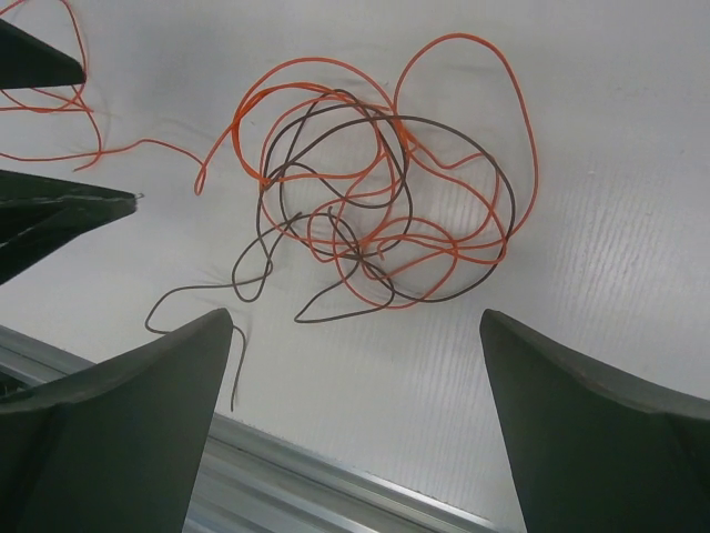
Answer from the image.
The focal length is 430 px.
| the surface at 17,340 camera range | 423 millimetres. |
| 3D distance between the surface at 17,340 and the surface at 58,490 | 459 millimetres. |
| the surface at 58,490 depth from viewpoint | 67 millimetres. |
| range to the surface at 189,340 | 115 millimetres. |
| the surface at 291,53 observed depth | 289 millimetres. |
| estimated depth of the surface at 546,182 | 243 millimetres. |
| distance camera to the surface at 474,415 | 271 millimetres. |
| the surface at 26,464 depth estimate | 60 millimetres. |
